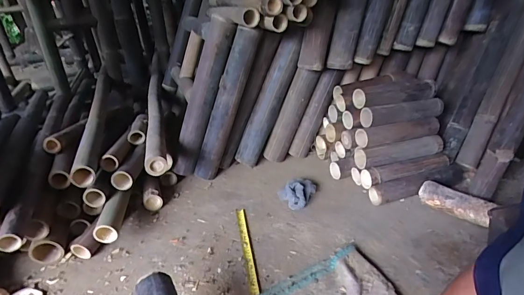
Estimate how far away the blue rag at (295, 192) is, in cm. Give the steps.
Edges: (313, 181), (288, 207)
Real span: about 10.4 cm
Apparent span = sqrt((313 - 288)^2 + (207 - 181)^2) = 36 px
Focal length: about 350 px
Depth = focal length * real span / apparent span = 350 * 10.4 / 36 = 101.1 cm
